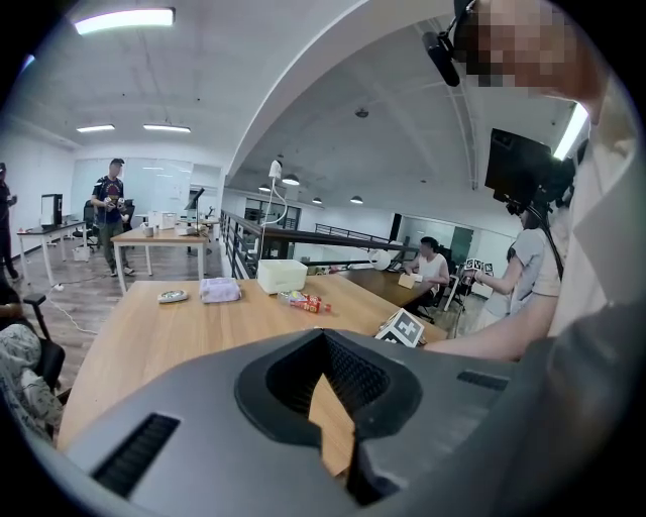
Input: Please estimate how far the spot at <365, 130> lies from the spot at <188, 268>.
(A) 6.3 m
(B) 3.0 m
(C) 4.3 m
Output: (C)
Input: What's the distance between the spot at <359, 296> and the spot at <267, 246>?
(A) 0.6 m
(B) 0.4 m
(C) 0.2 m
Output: (A)
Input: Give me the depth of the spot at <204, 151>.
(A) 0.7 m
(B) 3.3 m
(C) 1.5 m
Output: (B)
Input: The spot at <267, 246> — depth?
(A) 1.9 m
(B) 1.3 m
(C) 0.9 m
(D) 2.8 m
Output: (C)
